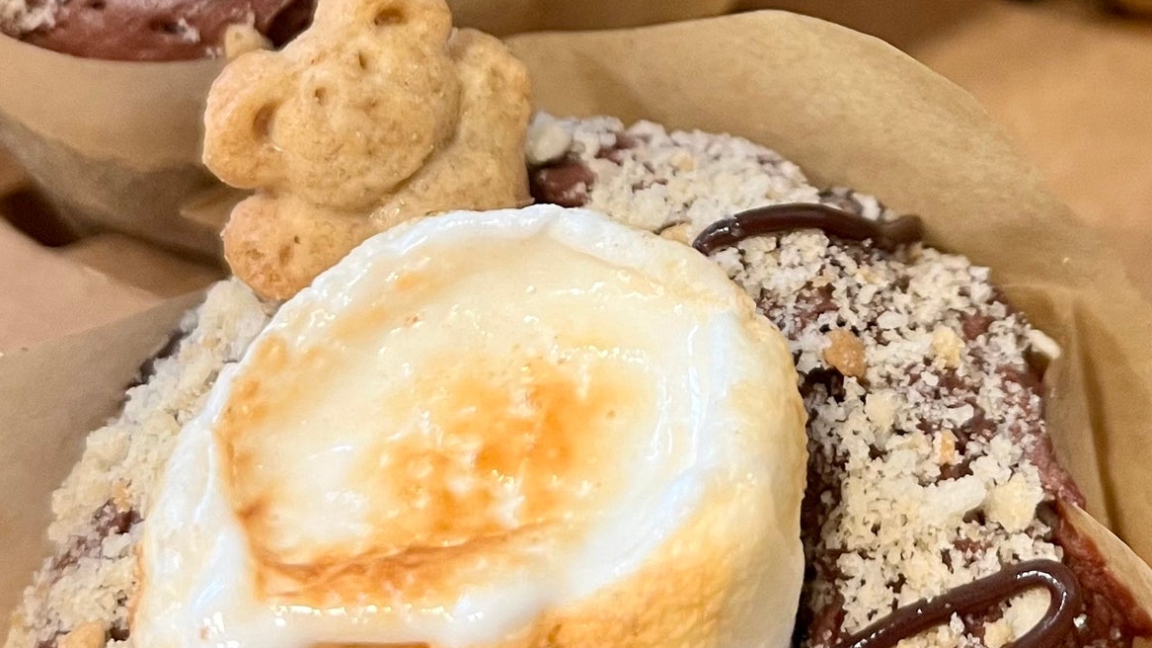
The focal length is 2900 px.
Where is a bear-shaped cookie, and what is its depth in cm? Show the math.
Position in the image: (363, 128)
Edges: (222, 236), (499, 43)
Span in the image = √((499 − 222)² + (236 − 43)²) = 338 px
Actual span ≈ 2.4 cm
Depth = focal length × actual span ÷ span in the image = 2900 × 2.4 ÷ 338 = 20.6 cm
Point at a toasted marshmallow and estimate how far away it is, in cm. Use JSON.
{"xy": [479, 556], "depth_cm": 19.3}
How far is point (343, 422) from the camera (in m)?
0.199
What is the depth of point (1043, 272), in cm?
22.9
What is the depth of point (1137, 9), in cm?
29.3
